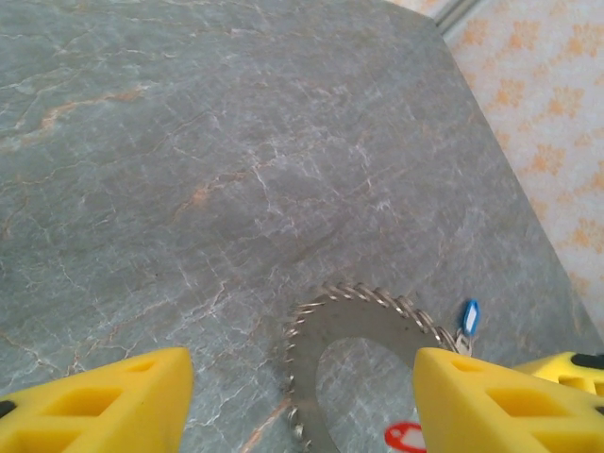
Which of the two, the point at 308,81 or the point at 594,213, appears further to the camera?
the point at 594,213

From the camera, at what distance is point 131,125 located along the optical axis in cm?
28.7

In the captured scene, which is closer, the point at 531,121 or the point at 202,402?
the point at 202,402

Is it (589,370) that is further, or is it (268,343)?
(268,343)

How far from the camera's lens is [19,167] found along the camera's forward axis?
0.768 ft

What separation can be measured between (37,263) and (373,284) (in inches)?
10.49

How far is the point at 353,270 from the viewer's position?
34.8 cm

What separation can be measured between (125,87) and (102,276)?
0.157 metres

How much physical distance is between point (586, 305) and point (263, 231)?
59.7 centimetres

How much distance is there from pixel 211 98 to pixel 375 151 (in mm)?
199

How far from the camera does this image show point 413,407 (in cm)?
32.2

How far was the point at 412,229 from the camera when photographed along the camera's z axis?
41.8 centimetres

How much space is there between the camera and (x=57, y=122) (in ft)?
0.846

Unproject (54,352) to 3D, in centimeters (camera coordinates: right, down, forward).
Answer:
(-13.7, 7.0, 20.7)

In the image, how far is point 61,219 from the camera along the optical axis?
235 millimetres

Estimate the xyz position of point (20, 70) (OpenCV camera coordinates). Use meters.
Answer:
(-0.195, -0.110, 0.258)

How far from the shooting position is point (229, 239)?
0.293 m

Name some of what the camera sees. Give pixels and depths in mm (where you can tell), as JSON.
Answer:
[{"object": "tabletop", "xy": [190, 142], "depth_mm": 309}, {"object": "keyring", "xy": [363, 320]}]
